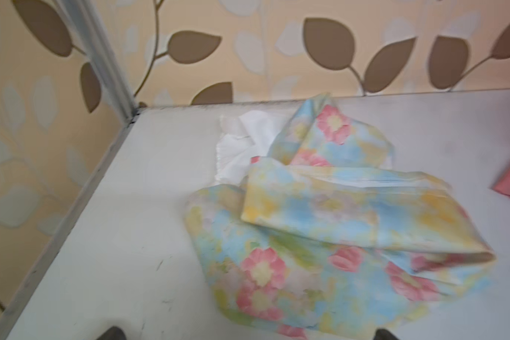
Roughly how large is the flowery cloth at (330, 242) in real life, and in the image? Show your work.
True span ≈ 25.9 cm
Edge pixels: (235, 321), (416, 172)
Span in the image = √((416 − 235)² + (321 − 172)²) = 234 px
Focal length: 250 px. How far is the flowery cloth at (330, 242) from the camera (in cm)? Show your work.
Depth = focal length × true span ÷ span in the image = 250 × 25.9 ÷ 234 = 27.7 cm
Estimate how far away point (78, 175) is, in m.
0.419
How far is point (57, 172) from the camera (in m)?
0.379
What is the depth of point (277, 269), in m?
0.230
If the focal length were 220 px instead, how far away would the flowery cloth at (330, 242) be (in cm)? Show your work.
Depth = focal length × true span ÷ span in the image = 220 × 25.9 ÷ 234 = 24.4 cm
